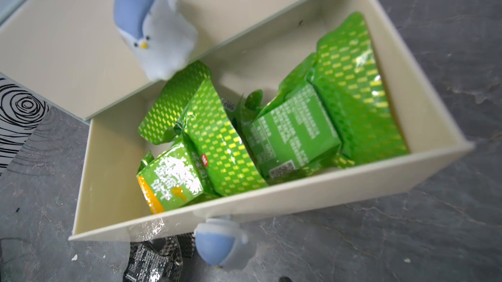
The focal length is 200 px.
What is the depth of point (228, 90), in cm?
15.3
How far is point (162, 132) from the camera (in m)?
0.151
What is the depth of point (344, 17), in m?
0.100
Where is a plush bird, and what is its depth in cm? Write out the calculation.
Position in the image: (159, 34)
Edge pixels: (128, 45), (179, 13)
Apparent size = sqrt((179 - 128)^2 + (45 - 13)^2) = 60 px
Real size: about 2.3 cm
Distance = focal length * real size / apparent size = 200 * 2.3 / 60 = 7.7 cm
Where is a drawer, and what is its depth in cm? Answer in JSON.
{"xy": [250, 64], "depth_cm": 14.7}
